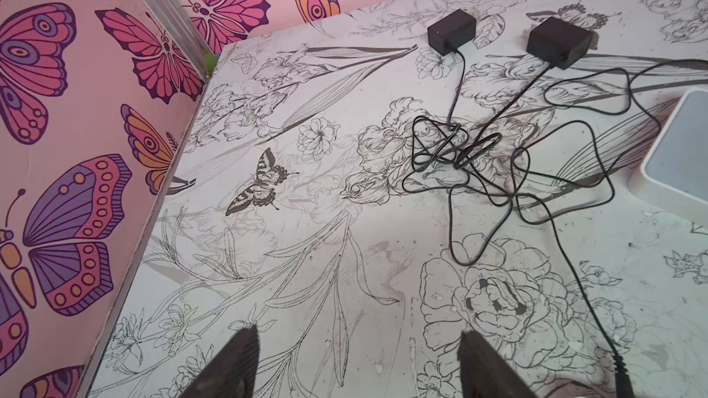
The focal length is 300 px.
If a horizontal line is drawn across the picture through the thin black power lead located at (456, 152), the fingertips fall below it.
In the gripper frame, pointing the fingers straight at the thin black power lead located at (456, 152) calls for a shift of 0.104 metres right and 0.032 metres down.
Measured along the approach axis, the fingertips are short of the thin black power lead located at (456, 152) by 0.220 metres.
